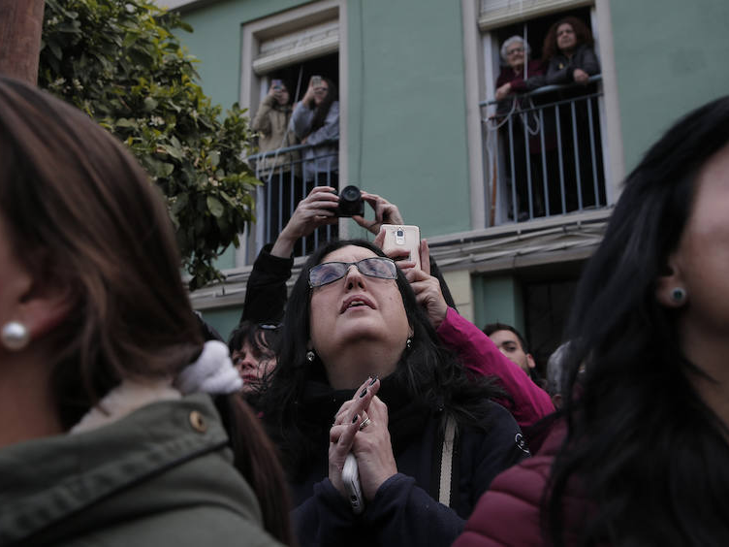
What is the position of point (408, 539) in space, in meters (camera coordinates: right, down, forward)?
(0.12, 0.72, 2.04)

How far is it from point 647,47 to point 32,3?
6.14 m

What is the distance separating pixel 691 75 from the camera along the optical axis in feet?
22.3

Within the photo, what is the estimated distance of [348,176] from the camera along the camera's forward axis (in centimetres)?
821

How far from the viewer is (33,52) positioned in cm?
226

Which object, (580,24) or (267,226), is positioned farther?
(267,226)

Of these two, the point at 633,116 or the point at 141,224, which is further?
the point at 633,116

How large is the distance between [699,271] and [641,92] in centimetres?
614

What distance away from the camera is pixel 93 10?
13.9ft

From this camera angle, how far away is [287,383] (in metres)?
2.78

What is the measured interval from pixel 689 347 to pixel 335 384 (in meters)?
1.52

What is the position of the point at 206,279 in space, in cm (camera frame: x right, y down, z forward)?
(-108, 4, 519)

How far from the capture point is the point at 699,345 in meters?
1.46

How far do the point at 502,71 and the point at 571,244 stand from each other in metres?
2.08

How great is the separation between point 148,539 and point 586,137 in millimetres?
7146

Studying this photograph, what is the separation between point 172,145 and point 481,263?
3541 mm

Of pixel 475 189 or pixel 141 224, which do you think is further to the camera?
pixel 475 189

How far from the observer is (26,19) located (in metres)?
2.26

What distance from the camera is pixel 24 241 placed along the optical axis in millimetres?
1162

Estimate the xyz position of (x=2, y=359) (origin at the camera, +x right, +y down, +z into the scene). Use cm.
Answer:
(-54, 13, 115)

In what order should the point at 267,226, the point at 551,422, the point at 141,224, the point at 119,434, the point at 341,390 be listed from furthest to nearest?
the point at 267,226
the point at 341,390
the point at 551,422
the point at 141,224
the point at 119,434

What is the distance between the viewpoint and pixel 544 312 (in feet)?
24.7

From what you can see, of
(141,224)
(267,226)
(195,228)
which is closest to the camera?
(141,224)
